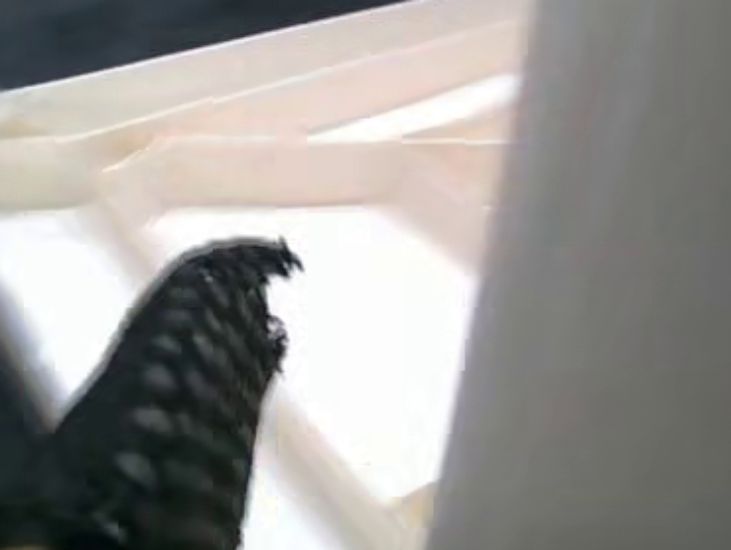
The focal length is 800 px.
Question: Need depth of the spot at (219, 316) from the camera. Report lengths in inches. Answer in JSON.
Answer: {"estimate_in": 3.2}

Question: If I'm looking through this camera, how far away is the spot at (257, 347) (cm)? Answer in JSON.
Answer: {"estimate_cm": 8.4}

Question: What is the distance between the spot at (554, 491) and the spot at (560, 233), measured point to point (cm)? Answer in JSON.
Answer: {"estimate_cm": 1.7}

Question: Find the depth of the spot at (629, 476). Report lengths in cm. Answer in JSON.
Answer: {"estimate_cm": 5.0}

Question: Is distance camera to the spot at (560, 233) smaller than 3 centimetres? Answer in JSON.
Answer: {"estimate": false}

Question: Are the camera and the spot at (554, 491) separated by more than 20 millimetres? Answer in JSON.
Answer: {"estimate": true}

